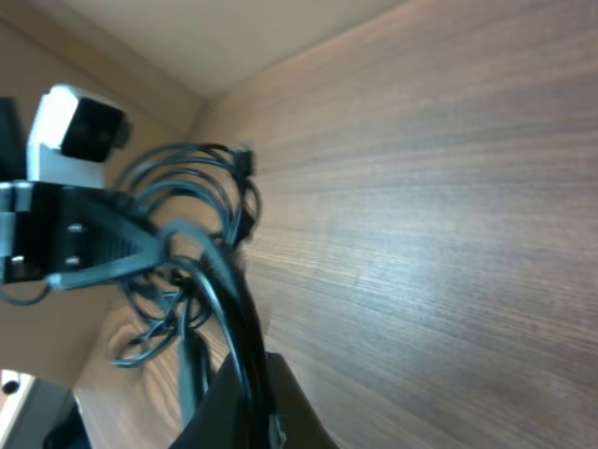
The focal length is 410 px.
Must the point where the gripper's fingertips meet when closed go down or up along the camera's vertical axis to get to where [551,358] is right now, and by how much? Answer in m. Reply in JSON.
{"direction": "down", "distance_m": 0.047}

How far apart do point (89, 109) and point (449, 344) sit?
30.1cm

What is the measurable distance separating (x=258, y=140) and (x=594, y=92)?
18.42 inches

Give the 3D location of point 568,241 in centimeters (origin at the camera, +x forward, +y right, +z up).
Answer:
(28.1, 17.5, -1.1)

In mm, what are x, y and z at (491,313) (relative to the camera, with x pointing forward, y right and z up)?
(296, 134, -62)

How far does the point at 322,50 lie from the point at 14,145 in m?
0.486

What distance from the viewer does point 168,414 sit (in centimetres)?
54.7

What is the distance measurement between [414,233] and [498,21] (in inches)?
8.67

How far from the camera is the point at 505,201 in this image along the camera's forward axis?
12.73 inches

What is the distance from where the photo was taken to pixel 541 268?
28.6 cm

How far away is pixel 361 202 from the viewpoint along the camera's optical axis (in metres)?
0.436

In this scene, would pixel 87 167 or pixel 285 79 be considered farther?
pixel 285 79

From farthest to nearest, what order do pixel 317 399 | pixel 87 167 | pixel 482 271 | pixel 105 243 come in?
pixel 317 399 > pixel 482 271 > pixel 87 167 > pixel 105 243

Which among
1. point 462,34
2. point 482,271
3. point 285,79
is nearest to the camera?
point 482,271

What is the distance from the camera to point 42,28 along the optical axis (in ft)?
2.675

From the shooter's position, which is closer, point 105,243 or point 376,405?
point 105,243

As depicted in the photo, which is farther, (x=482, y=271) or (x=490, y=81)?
(x=490, y=81)

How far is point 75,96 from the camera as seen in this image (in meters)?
0.242

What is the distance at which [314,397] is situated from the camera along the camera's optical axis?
37.8 cm

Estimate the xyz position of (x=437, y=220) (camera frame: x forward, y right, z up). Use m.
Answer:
(0.360, 0.118, 0.004)

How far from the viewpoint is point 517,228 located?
308 millimetres

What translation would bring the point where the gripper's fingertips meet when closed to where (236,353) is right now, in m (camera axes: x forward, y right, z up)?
(-0.012, -0.003, 0.008)

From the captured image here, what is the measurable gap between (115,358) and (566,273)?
76.6cm

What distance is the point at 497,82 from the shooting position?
37.2 cm

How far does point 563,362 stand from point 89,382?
878 mm

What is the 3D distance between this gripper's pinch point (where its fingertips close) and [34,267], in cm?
21.4

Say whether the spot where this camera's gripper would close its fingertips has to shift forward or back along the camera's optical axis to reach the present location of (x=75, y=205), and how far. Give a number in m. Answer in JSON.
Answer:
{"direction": "forward", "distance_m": 0.139}
